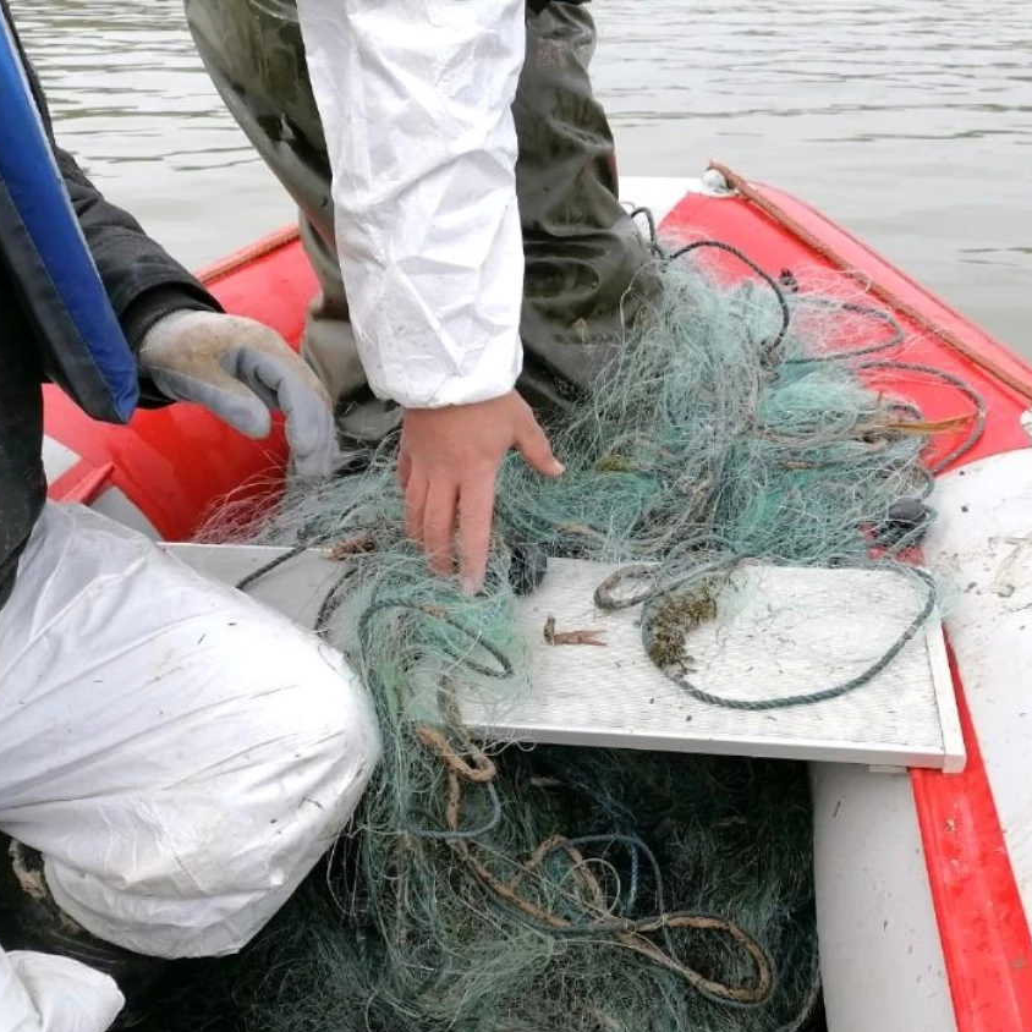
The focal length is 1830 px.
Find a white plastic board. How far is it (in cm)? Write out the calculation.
Pixel: (722, 651)
Endpoints: (176, 550), (950, 697)
Size in the image = sqrt((950 - 176)^2 + (697 - 550)^2) = 788 px
Real size ≈ 74.1 cm
Distance from the camera = focal length * real size / size in the image = 1830 * 74.1 / 788 = 172.1 cm
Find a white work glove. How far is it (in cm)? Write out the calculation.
Pixel: (243, 380)
Endpoints: (154, 324), (335, 439)
Size in the image = sqrt((335 - 154)^2 + (439 - 324)^2) = 214 px
Real size ≈ 21.1 cm
Distance from the camera = focal length * real size / size in the image = 1830 * 21.1 / 214 = 180.4 cm
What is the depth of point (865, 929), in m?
1.603
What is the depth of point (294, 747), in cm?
157.7
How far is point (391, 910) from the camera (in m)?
1.751
